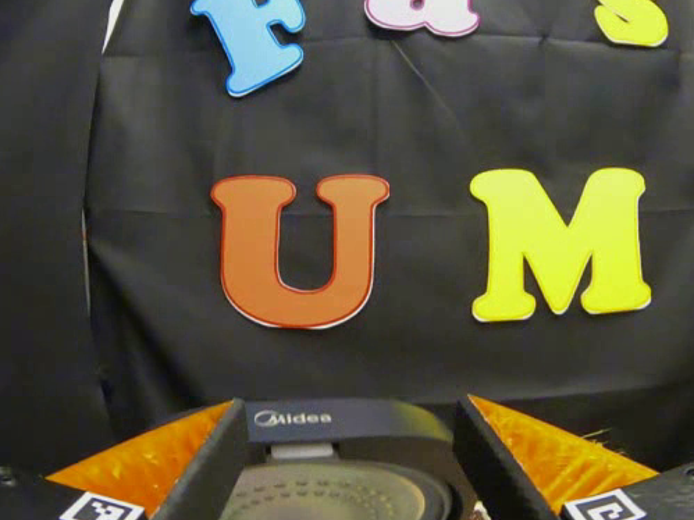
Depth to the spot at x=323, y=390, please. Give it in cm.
74.7 cm
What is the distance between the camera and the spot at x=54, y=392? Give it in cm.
65.7 cm
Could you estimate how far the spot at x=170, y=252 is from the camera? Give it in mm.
757 mm
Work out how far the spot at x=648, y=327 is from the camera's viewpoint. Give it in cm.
64.8 cm
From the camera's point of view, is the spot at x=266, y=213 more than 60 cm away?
yes
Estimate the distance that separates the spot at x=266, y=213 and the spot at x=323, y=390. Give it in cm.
36.2 cm
